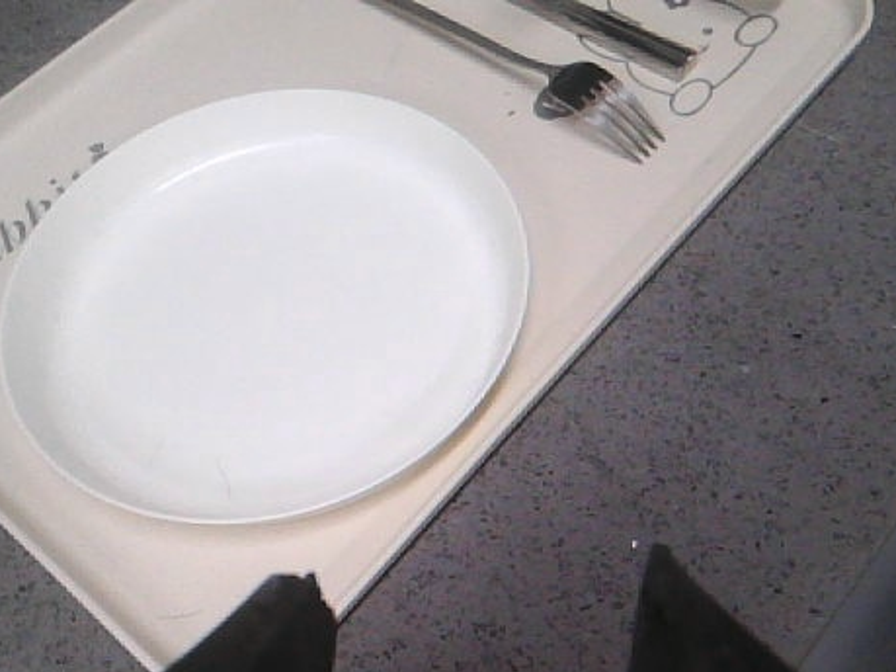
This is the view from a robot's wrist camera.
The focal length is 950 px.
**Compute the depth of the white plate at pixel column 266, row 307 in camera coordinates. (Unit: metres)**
0.349 metres

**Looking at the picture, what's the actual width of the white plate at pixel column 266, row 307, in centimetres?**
18.2 centimetres

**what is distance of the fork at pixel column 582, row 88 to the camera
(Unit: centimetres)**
38.2 centimetres

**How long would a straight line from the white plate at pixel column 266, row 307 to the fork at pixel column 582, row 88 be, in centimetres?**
15.3 centimetres

